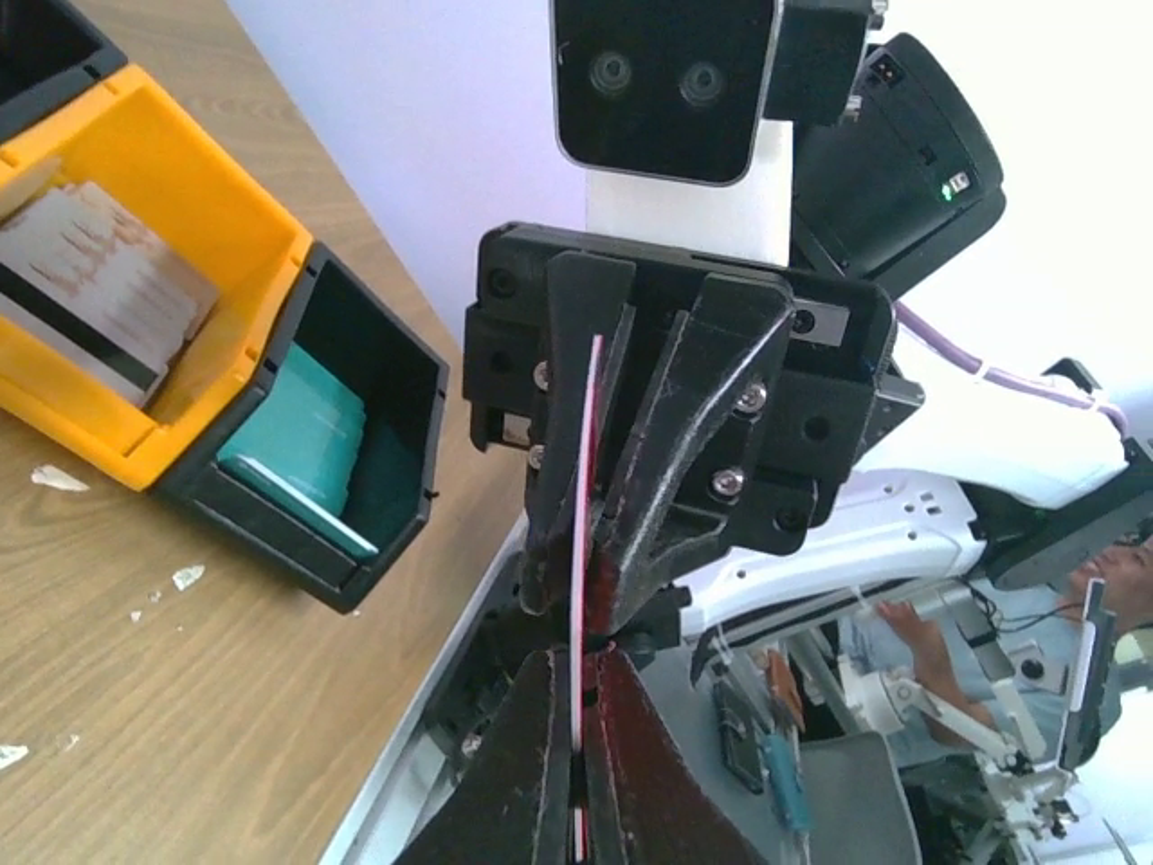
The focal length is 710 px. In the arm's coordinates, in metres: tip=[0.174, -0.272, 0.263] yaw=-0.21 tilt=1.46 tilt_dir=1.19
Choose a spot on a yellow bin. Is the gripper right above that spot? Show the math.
Yellow bin: at (127, 139)
Where the gripper would land: left of the image
Gap right in the image: about -0.126 m (measured in the arm's xy plane; from this camera angle, the point appears right of the landing spot)
Gap up in the image: about 0.333 m
Image right, in the arm's axes = (cos(yaw), sin(yaw)) = (cos(-0.21), sin(-0.21)) = (0.978, -0.208)
Image up, in the arm's axes = (-sin(yaw), cos(yaw)) = (0.208, 0.978)
Move = gap right * image right + gap up * image up = -0.126 * (0.978, -0.208) + 0.333 * (0.208, 0.978) = (-0.054, 0.352) m
Target = tip + move = (0.174, -0.272) + (-0.054, 0.352) = (0.120, 0.080) m
Length of the move = sqrt((-0.054)^2 + 0.352^2) = 0.356 m
Lined up (within 0.02 m)? 0.356 >= 0.02, so no
